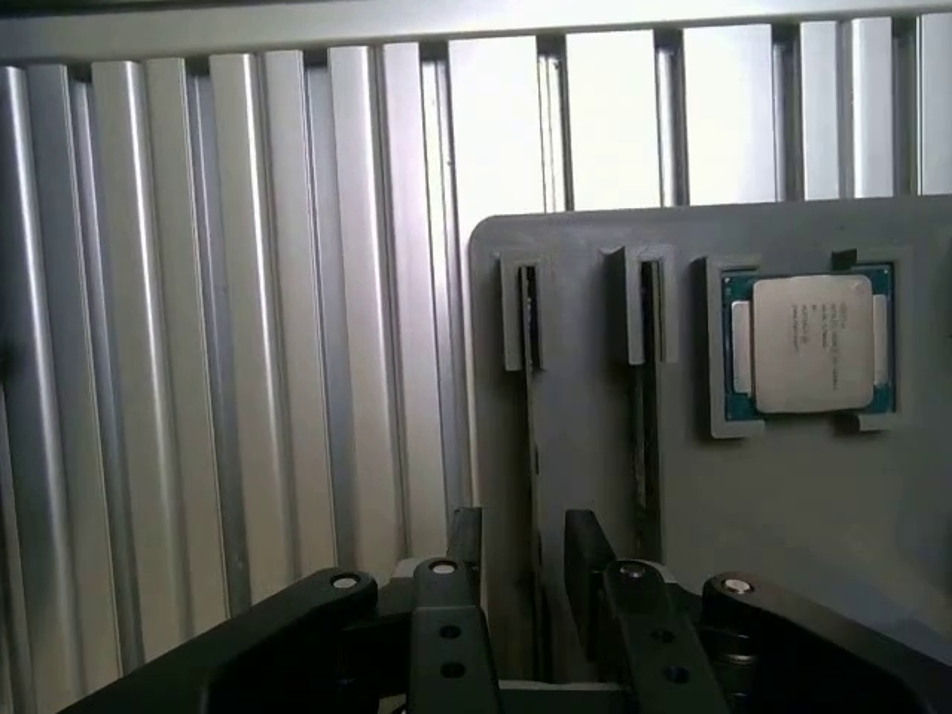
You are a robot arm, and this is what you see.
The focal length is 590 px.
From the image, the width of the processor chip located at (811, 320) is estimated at 3.8 centimetres.
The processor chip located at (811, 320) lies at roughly 17.9 centimetres from the camera.
